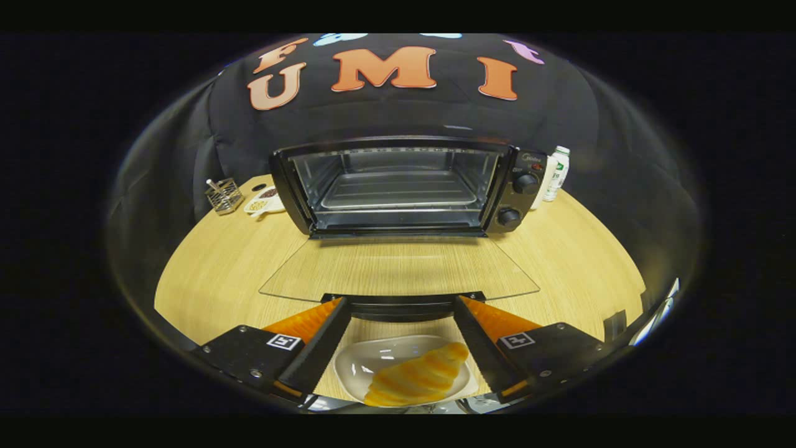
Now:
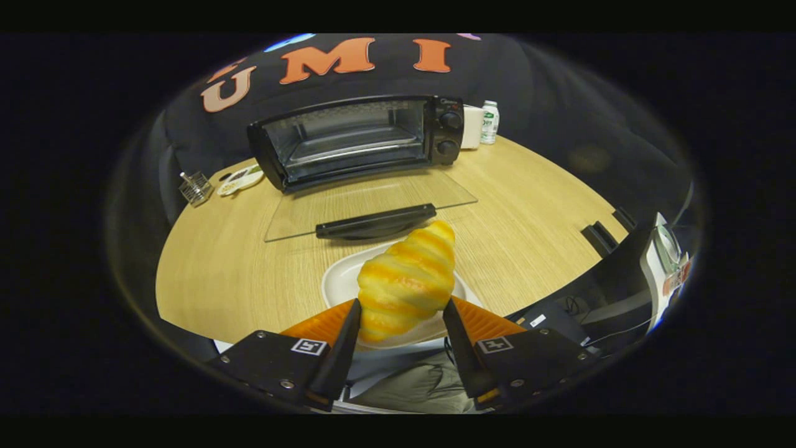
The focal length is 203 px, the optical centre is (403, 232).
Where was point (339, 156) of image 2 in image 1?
[379, 212]
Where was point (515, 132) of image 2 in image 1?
[568, 183]
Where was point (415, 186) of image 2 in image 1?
[459, 262]
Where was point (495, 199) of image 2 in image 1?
[543, 290]
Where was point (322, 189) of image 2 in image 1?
[353, 242]
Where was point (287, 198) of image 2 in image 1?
[313, 243]
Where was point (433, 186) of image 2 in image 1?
[479, 264]
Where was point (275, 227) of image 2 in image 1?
[291, 281]
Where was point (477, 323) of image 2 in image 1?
on the gripper
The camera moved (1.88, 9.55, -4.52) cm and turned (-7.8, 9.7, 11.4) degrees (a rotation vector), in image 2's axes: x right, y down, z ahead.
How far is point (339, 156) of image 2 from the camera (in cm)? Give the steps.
Same point in image 1: (379, 212)
Lens distortion: too large to triangulate
Depth by eye ≈ 34.3 cm
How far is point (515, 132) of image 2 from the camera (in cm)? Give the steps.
Same point in image 1: (568, 183)
Lens distortion: too large to triangulate
Depth by eye ≈ 97.1 cm
